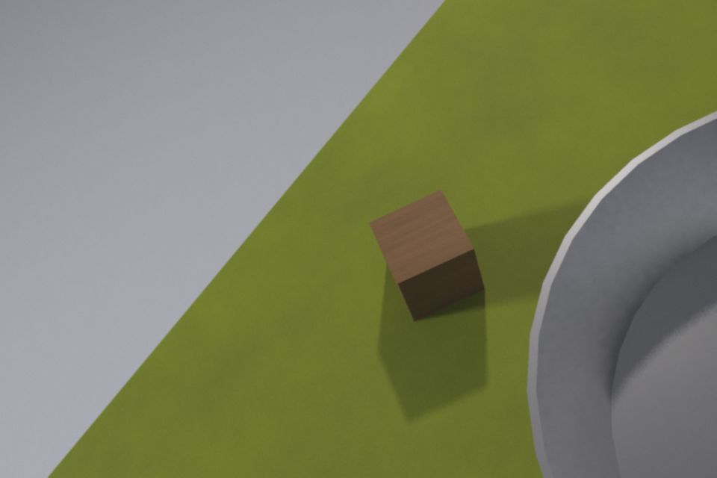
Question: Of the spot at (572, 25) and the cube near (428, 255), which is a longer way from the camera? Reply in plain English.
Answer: Of the spot at (572, 25) and the cube near (428, 255), the camera is farther from the spot at (572, 25).

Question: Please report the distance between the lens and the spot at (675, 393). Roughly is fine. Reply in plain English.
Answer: The camera is separated from the spot at (675, 393) by 31 cm.

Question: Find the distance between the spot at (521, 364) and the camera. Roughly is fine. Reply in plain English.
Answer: The picture puts the spot at (521, 364) at a depth of 33 cm.

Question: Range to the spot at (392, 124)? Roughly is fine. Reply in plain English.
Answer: Looking through the camera, the spot at (392, 124) is about 42 cm away.

